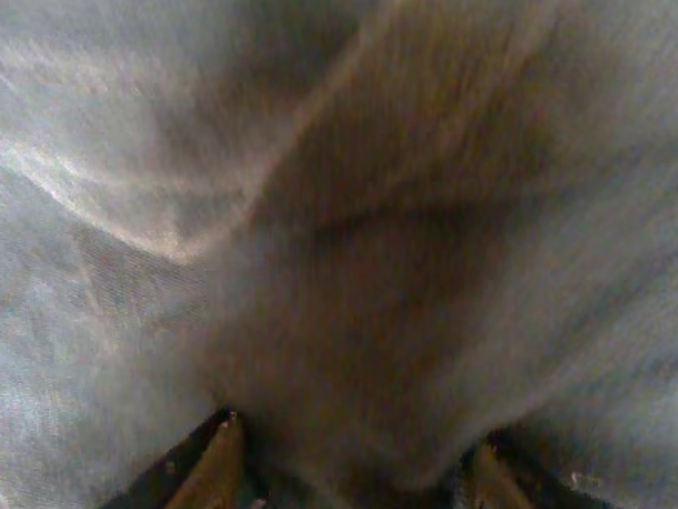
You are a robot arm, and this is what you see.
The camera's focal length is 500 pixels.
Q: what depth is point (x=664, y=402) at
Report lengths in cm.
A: 8.6
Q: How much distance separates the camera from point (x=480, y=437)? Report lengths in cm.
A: 8.8
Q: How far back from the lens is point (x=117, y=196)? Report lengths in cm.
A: 10.2
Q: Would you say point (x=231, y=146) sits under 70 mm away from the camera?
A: No
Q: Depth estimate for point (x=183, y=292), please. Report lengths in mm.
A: 103
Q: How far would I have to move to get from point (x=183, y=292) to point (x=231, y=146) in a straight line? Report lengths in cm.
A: 3.2
